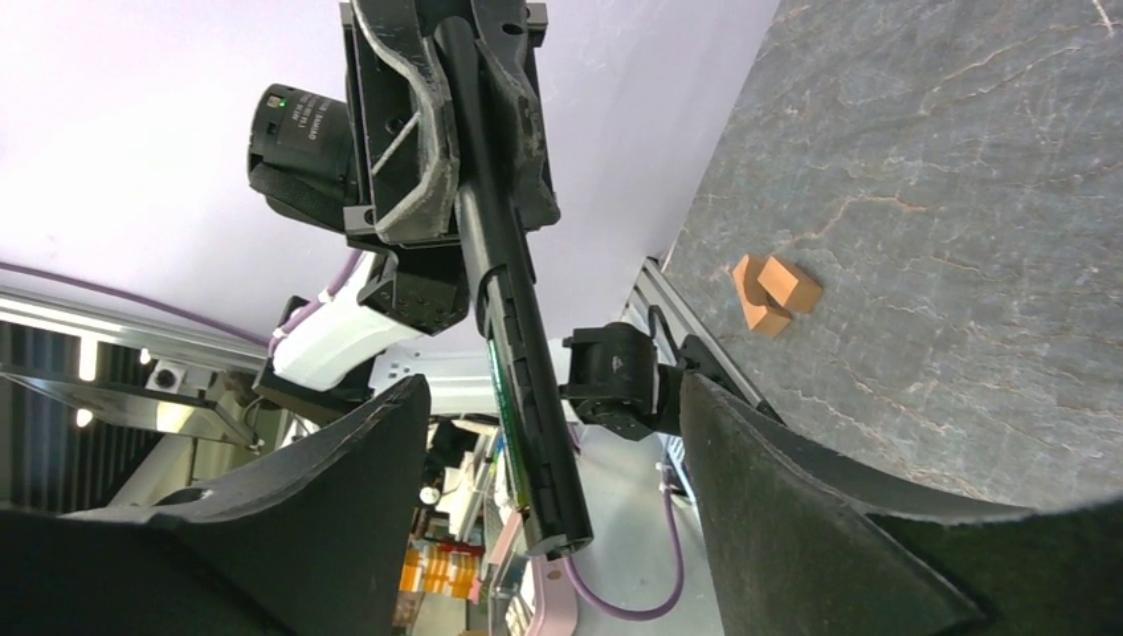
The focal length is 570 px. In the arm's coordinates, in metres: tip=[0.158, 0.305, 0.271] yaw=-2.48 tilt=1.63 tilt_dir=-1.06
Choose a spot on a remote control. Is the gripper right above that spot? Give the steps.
Remote control: pixel (510, 331)
Where the gripper would land: right of the image
Error right in the image: about 0.019 m, ignoring height (the point only appears left of the landing spot because of the viewpoint)
Error up in the image: about -0.006 m
Image right, in the arm's axes = (cos(yaw), sin(yaw)) = (cos(-2.48), sin(-2.48)) = (-0.789, -0.614)
Image up, in the arm's axes = (-sin(yaw), cos(yaw)) = (0.614, -0.789)
Move = error right * image right + error up * image up = 0.019 * (-0.789, -0.614) + (-0.006) * (0.614, -0.789) = (-0.019, -0.007) m
Target = tip + move = (0.158, 0.305) + (-0.019, -0.007) = (0.139, 0.298) m
Distance to move = sqrt((-0.019)^2 + (-0.007)^2) = 0.02025 m
Lined up (within 0.02 m)? 0.02025 >= 0.02, so no
